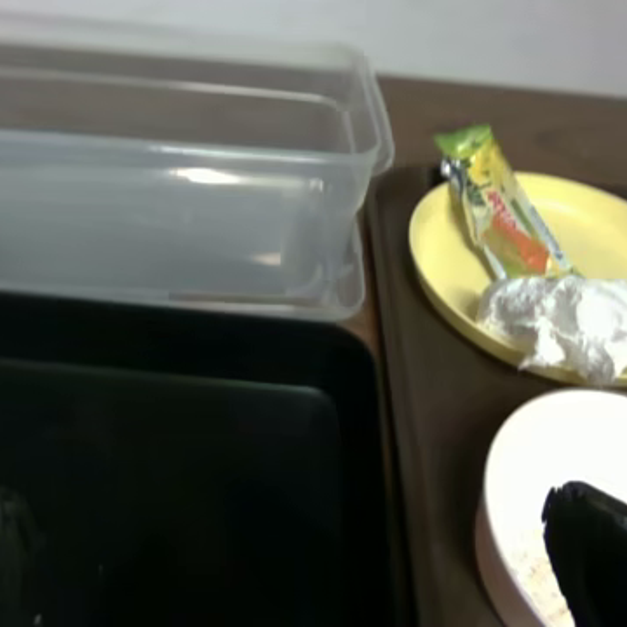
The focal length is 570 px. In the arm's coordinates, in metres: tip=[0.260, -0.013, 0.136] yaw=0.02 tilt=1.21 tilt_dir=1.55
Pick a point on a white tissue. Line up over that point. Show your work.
White tissue: pixel (572, 319)
Where the gripper would land: below the picture
Error right in the picture ≈ 0.153 m
Error up in the picture ≈ 0.148 m
Picture right, in the arm's axes = (cos(yaw), sin(yaw)) = (cos(0.02), sin(0.02)) = (1.000, 0.020)
Picture up, in the arm's axes = (-sin(yaw), cos(yaw)) = (-0.020, 1.000)
Move = error right × picture right + error up × picture up = 0.153 × (1.000, 0.020) + 0.148 × (-0.020, 1.000) = (0.150, 0.151) m
Goal = tip + move = (0.260, -0.013) + (0.150, 0.151) = (0.410, 0.138) m
Length of the move = √(0.150² + 0.151²) = 0.213 m
Lined up to begin with (within 0.02 m)? 0.213 ≥ 0.02, so no
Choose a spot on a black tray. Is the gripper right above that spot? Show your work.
Black tray: pixel (173, 425)
Where the gripper would land: below the picture
Error right in the picture ≈ -0.036 m
Error up in the picture ≈ 0.104 m
Picture right, in the arm's axes = (cos(yaw), sin(yaw)) = (cos(0.02), sin(0.02)) = (1.000, 0.020)
Picture up, in the arm's axes = (-sin(yaw), cos(yaw)) = (-0.020, 1.000)
Move = error right × picture right + error up × picture up = -0.036 × (1.000, 0.020) + 0.104 × (-0.020, 1.000) = (-0.038, 0.103) m
Goal = tip + move = (0.260, -0.013) + (-0.038, 0.103) = (0.222, 0.090) m
Length of the move = √((-0.038)² + 0.103²) = 0.110 m
Lined up (within 0.02 m)? 0.110 ≥ 0.02, so no
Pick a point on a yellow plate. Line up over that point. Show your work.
Yellow plate: pixel (619, 244)
Where the gripper would land: below the picture
Error right in the picture ≈ 0.239 m
Error up in the picture ≈ 0.254 m
Picture right, in the arm's axes = (cos(yaw), sin(yaw)) = (cos(0.02), sin(0.02)) = (1.000, 0.020)
Picture up, in the arm's axes = (-sin(yaw), cos(yaw)) = (-0.020, 1.000)
Move = error right × picture right + error up × picture up = 0.239 × (1.000, 0.020) + 0.254 × (-0.020, 1.000) = (0.234, 0.259) m
Goal = tip + move = (0.260, -0.013) + (0.234, 0.259) = (0.494, 0.246) m
Length of the move = √(0.234² + 0.259²) = 0.349 m
Lined up to begin with (within 0.02 m)? 0.349 ≥ 0.02, so no
